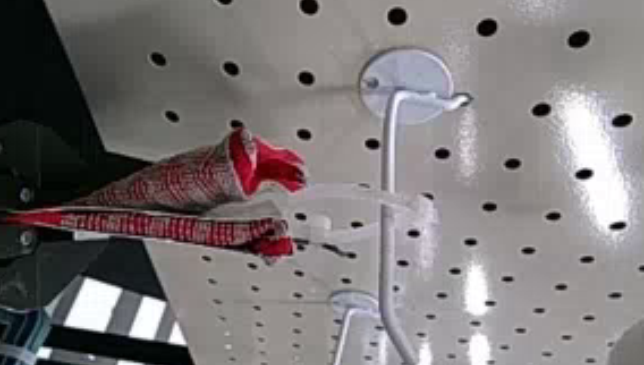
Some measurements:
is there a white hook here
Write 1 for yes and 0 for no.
1
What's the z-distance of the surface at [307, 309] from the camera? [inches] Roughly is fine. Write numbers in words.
Thirteen inches.
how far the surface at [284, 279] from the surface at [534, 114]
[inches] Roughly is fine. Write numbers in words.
Seven inches.
